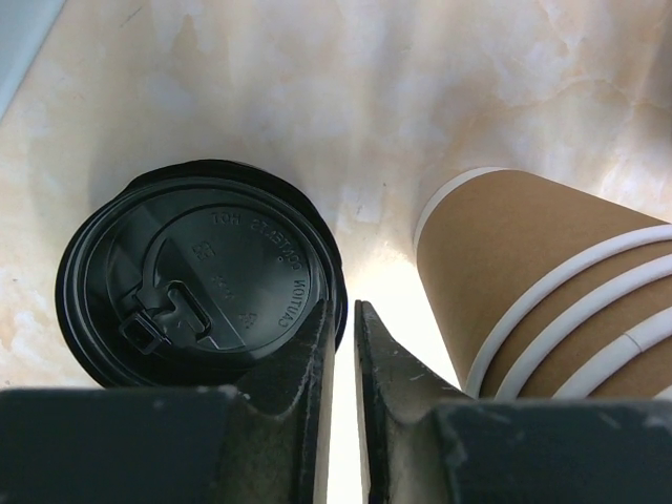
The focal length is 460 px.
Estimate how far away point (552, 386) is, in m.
0.089
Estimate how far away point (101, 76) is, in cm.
15.0
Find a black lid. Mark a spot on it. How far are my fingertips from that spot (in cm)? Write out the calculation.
Where the fingertips would meet: at (343, 311), depth ≈ 14.9 cm
Black lid: at (201, 263), depth ≈ 15.6 cm
Forward = object depth - fingertip depth = 15.6 - 14.9 = 0.7 cm
Right of the fingertips ≈ -4.9 cm
Down from the fingertips ≈ -1.6 cm
Straight-line distance = √(forward² + right² + down²) = √(0.7² + (-4.9)² + (-1.6)²) = 5.2 cm
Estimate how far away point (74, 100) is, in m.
0.152
